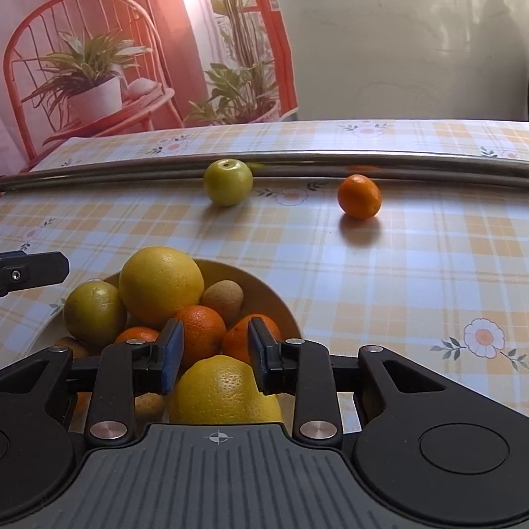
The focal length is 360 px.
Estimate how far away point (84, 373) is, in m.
0.084
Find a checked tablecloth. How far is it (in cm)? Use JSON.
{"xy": [446, 252], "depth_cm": 23.4}
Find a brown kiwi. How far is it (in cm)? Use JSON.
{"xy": [224, 301], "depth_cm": 22.6}
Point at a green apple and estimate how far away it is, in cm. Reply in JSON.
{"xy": [228, 182], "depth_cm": 32.7}
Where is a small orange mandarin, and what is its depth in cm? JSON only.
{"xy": [360, 196], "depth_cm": 27.3}
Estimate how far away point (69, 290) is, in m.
0.315
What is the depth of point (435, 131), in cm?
37.1
